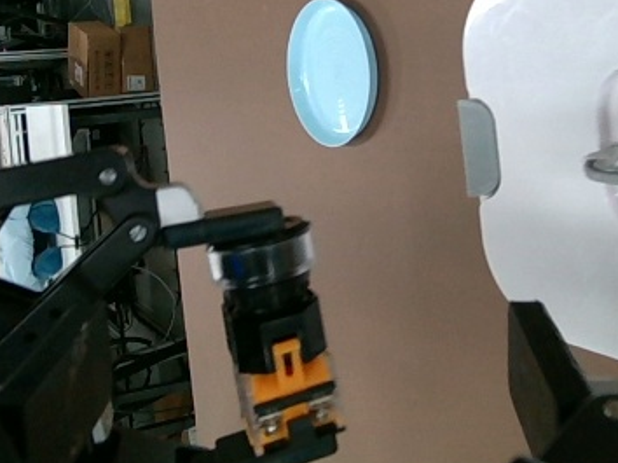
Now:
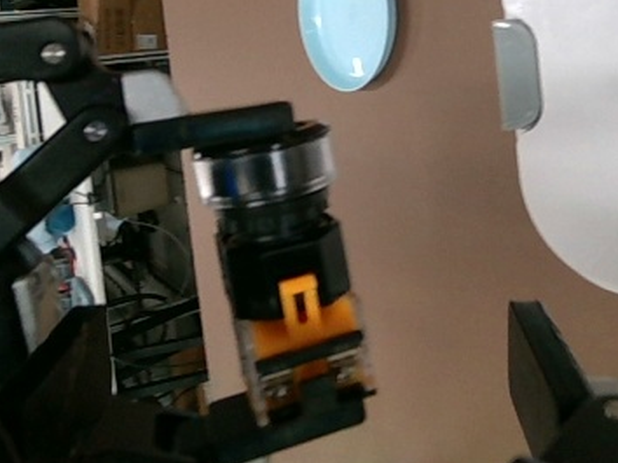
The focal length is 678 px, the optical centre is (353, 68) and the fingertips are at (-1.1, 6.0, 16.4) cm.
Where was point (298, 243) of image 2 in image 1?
[286, 315]
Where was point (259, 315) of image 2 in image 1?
[256, 369]
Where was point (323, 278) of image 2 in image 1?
[305, 341]
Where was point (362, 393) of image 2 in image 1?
[334, 430]
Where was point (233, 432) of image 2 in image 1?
[235, 460]
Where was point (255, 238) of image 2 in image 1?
[254, 310]
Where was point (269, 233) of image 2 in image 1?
[265, 306]
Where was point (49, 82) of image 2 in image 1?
[104, 198]
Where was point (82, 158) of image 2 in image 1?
[127, 254]
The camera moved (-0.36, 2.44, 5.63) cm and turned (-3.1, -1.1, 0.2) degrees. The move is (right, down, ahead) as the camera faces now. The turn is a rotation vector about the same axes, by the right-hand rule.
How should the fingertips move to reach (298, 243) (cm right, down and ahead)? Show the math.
Same point in image 1: (286, 315)
Lens distortion: small
Corrected for the turn = (286, 315) rotated by (3.1, 1.1, -0.2) degrees = (301, 274)
Shift in y = 274 − 243 = 31 px
Pixels from centre = 274 − 68 = 206 px
Depth = (focal length × move down − pixels from centre × move ahead) ÷ shift = (678 × 2.44 − 206 × 5.63) ÷ 31 = (1654.32 − 1159.78) ÷ 31 = 494.54 ÷ 31 = 16.0 cm
Right of the camera = (x − centre x) × depth ÷ focal length = (298 − 353) × 16.0 ÷ 678 = -1.3 cm
Down from the camera = (y − centre y) × depth ÷ focal length = (243 − 68) × 16.0 ÷ 678 = 4.1 cm
From the fingertips = (right, down, depth) − fingertips = (-1.3, 4.1, 16.0) − (-1.1, 6.0, 16.4) = (-0.2, -1.9, -0.4) cm
Between the fingers? no
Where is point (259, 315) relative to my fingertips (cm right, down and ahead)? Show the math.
Same point in image 1: (256, 369)
Lens distortion: small
Corrected for the turn = (256, 369) rotated by (3.1, 1.1, -0.2) degrees = (272, 326)
Shift in x = 272 − 259 = 13 px
Pixels from centre = 272 − 353 = -81 px
Depth = (focal length × move right − pixels from centre × move ahead) ÷ shift = (678 × (-0.36) − (-81) × 5.63) ÷ 13 = (-244.08 − (-456.03)) ÷ 13 = 211.95 ÷ 13 = 16.3 cm
Right of the camera = (x − centre x) × depth ÷ focal length = (259 − 353) × 16.3 ÷ 678 = -2.3 cm
Down from the camera = (y − centre y) × depth ÷ focal length = (315 − 68) × 16.3 ÷ 678 = 5.9 cm
From the fingertips = (right, down, depth) − fingertips = (-2.3, 5.9, 16.3) − (-1.1, 6.0, 16.4) = (-1.2, -0.1, -0.1) cm
Between the fingers? yes
